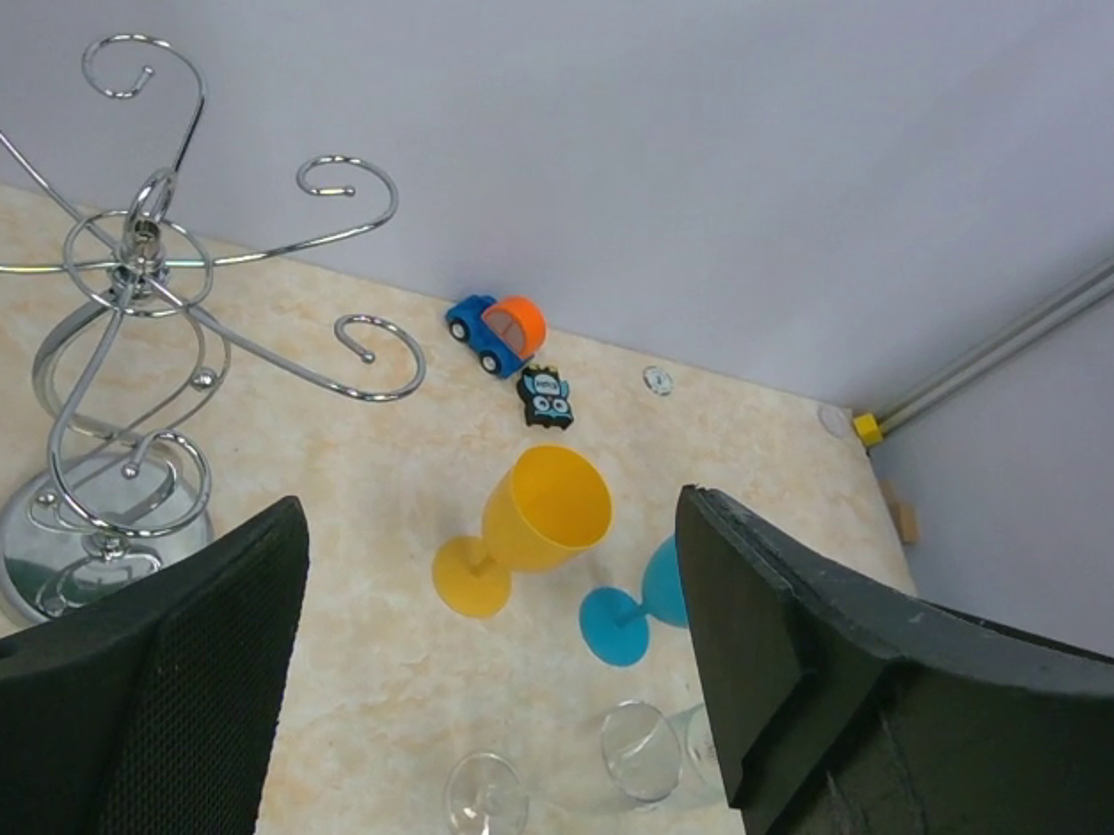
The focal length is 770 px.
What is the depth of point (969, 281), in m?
0.874
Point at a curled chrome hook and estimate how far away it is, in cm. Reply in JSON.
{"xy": [121, 36], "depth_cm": 54.8}
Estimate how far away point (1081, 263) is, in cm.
85.7
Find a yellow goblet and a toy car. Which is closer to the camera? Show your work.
Yellow goblet: at (555, 507), depth: about 59.1 cm
Toy car: at (503, 329), depth: about 78.6 cm
Depths: 59.1 < 78.6
Closer to the camera: yellow goblet
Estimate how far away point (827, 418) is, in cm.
103.9
